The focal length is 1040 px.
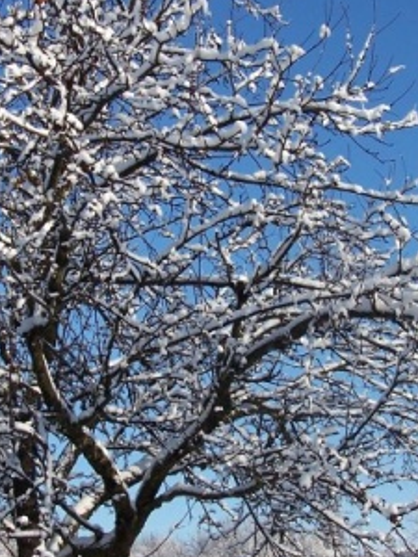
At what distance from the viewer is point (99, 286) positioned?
5.68 metres

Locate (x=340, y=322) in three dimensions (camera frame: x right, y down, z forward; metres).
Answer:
(0.61, 0.20, 4.82)

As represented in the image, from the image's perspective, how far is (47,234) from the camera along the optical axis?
16.7 feet

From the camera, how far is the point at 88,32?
16.6ft

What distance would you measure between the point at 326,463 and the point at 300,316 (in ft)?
2.25

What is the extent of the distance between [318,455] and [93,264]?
1638 millimetres

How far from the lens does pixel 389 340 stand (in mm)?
5506

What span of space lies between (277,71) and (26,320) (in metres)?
1.69

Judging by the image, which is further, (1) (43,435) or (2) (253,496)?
(2) (253,496)

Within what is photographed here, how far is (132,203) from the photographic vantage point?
5.66 m

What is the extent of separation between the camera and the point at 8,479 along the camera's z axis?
559 cm

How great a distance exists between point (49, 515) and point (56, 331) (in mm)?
1269

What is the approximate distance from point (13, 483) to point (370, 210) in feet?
8.25

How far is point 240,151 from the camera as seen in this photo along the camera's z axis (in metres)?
5.16

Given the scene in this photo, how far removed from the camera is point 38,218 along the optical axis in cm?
477

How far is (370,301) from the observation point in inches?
185

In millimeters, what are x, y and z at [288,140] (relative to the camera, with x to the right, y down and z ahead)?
(410, -709, 5367)

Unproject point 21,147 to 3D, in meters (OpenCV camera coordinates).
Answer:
(-0.90, -0.63, 5.04)

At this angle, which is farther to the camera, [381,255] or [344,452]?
[381,255]

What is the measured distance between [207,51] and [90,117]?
26.0 inches
